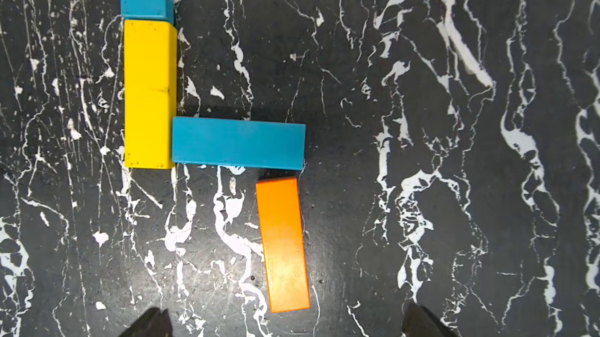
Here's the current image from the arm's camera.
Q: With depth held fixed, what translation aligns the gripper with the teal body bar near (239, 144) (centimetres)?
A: 3.5 left, then 1.7 up
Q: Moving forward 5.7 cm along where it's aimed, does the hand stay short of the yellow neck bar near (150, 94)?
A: yes
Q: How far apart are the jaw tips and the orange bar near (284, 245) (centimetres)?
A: 9.7
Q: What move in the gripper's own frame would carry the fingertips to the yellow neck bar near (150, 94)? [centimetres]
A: 9.3 left, then 4.7 up, then 11.9 forward
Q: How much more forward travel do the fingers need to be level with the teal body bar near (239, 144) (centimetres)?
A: 10.9
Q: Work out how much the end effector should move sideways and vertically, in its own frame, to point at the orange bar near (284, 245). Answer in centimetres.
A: 0.4 left, then 4.5 down
